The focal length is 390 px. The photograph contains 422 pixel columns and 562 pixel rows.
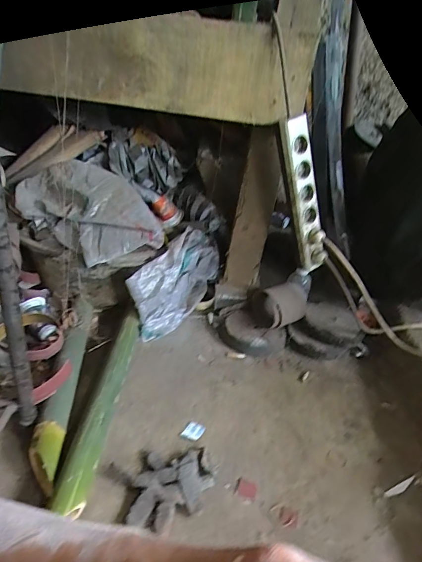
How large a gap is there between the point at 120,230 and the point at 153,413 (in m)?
0.398

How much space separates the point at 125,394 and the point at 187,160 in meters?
0.719

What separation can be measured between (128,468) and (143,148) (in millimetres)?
806

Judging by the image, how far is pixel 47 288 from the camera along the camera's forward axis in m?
0.974

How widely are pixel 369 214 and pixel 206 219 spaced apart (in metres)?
0.434

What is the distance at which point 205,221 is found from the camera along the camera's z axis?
1054 millimetres

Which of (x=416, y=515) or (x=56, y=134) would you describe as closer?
(x=416, y=515)

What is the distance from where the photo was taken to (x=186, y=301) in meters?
1.034

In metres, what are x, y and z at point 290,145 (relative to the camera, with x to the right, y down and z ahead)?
(0.166, -0.285, 0.816)

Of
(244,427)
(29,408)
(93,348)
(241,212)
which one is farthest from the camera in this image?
(241,212)

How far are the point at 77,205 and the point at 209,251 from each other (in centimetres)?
36.4

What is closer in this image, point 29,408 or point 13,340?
point 13,340

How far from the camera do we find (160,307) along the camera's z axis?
3.091 feet

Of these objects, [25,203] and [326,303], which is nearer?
[25,203]

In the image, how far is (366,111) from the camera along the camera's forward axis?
5.990 ft

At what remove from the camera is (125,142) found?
107.8 centimetres

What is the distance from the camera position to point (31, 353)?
73.6 cm

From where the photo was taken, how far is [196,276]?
3.494 ft

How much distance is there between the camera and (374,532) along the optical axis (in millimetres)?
618

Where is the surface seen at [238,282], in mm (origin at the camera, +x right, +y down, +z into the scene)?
(77, 5, 1065)

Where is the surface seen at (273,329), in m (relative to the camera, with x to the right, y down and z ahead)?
(0.157, 0.121, 0.969)

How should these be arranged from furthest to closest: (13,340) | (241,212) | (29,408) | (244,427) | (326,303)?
(326,303) > (241,212) > (244,427) > (29,408) > (13,340)

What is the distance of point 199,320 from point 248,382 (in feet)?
0.799
